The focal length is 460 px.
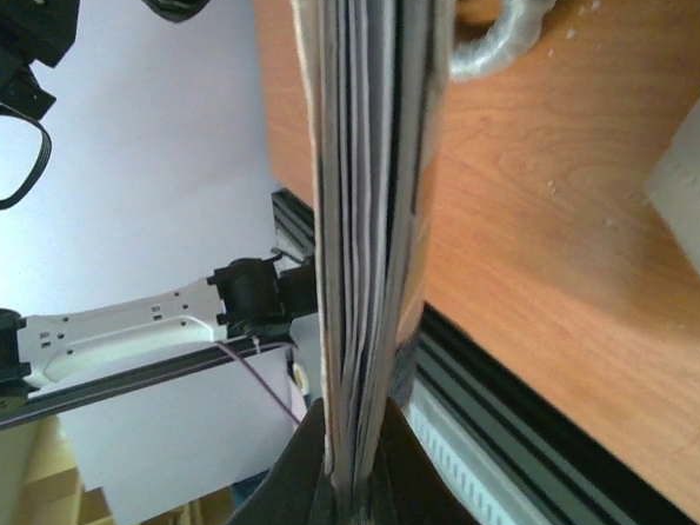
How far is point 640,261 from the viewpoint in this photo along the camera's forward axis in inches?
7.76

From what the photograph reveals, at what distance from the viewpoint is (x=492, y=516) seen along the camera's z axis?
1.186ft

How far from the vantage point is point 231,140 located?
0.782 meters

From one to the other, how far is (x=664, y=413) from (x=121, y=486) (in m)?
1.022

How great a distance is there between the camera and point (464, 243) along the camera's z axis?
1.031 ft

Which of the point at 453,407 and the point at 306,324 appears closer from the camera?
the point at 453,407

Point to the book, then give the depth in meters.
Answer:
(366, 208), 0.054 meters

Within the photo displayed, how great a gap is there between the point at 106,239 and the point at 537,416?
2.350ft

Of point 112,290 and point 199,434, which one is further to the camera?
point 199,434

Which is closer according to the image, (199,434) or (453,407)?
(453,407)

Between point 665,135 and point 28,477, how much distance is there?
16.645ft

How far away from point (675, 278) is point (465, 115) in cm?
15.1

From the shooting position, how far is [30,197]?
0.695 meters

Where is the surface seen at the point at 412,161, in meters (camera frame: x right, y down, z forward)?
(0.007, -0.011, 0.052)

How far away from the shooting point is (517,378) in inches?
11.82

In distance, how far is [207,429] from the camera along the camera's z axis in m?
0.964

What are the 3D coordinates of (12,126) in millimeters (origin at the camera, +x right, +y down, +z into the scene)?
(-485, -195, 650)

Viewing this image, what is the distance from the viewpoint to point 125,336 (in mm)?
469
